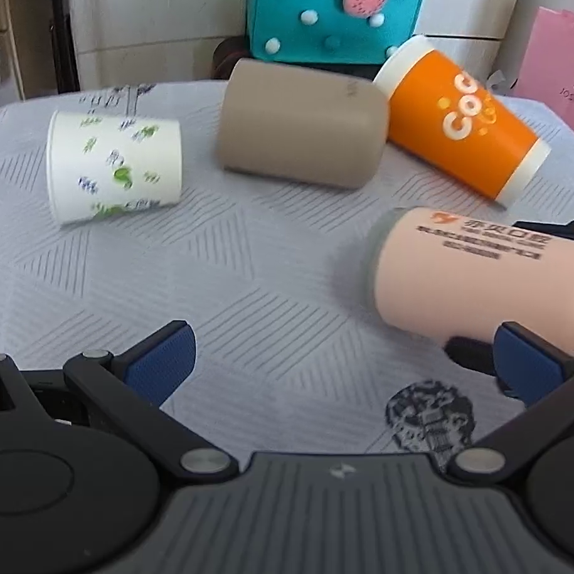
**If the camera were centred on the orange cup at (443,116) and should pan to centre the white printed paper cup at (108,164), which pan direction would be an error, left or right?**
right

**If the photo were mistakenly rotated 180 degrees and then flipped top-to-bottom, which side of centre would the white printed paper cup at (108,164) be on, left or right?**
right

